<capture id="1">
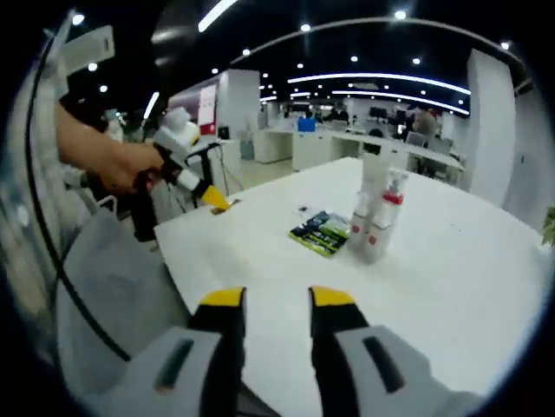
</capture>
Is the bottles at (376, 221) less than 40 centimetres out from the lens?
Yes

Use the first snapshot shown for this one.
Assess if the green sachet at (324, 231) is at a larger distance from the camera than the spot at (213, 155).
No

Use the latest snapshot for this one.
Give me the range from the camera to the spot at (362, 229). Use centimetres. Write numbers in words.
Thirty-one centimetres

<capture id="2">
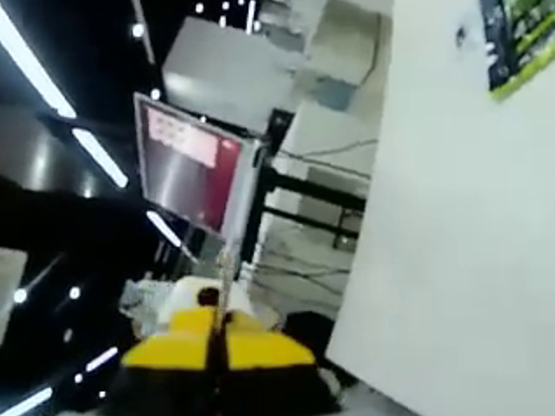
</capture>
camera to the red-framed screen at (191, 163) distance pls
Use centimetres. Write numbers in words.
Seventy centimetres

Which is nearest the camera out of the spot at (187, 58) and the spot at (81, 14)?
The spot at (81, 14)

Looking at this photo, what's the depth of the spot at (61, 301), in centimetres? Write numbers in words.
Three hundred eighty-six centimetres

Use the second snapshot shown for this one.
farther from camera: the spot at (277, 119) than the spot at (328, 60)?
Yes

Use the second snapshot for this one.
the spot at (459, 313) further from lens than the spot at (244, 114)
No

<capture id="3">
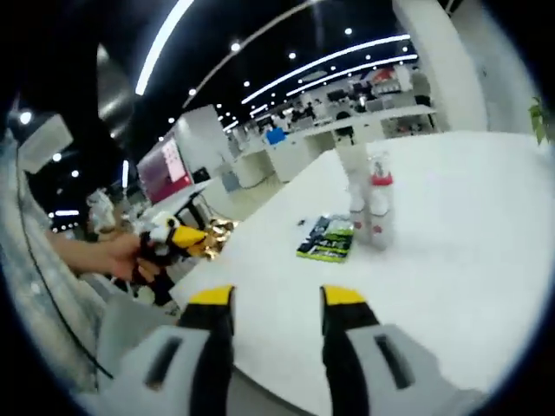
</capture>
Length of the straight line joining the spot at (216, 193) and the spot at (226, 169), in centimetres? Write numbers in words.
Two hundred thirty-seven centimetres

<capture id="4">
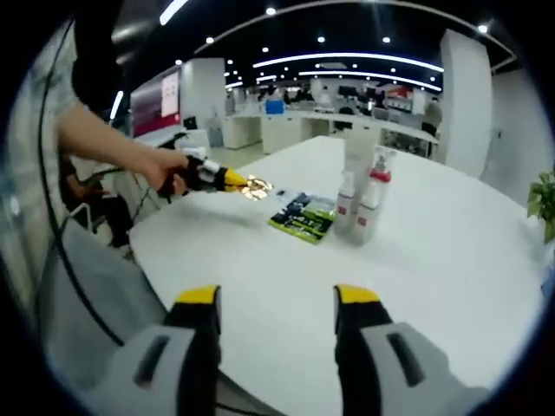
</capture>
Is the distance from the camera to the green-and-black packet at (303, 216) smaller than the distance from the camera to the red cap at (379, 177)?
No

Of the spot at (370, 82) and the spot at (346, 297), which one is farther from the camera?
The spot at (370, 82)

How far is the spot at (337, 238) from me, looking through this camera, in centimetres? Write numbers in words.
Thirty-two centimetres

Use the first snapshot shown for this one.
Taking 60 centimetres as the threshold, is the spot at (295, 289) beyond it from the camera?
No

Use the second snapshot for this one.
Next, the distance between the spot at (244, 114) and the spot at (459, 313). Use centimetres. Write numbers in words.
Four hundred fifty-three centimetres

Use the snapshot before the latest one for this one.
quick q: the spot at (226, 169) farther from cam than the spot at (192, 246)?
Yes

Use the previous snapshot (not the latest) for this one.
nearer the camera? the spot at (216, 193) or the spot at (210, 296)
The spot at (210, 296)

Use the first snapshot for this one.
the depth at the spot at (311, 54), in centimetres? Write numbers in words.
Three hundred twelve centimetres

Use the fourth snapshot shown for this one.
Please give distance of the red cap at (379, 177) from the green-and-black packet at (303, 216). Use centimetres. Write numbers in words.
Eighteen centimetres

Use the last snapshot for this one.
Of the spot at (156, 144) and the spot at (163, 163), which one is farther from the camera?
The spot at (156, 144)

